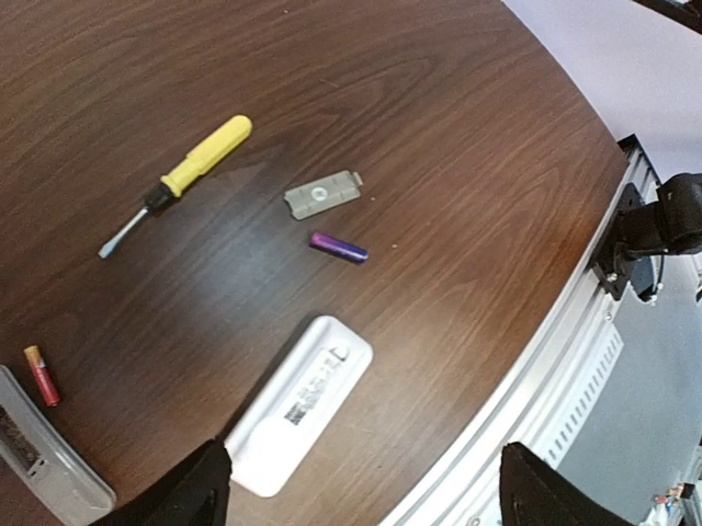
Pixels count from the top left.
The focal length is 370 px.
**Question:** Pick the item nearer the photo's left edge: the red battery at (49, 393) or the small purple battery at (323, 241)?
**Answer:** The red battery.

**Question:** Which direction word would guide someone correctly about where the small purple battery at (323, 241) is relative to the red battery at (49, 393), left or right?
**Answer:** Right.

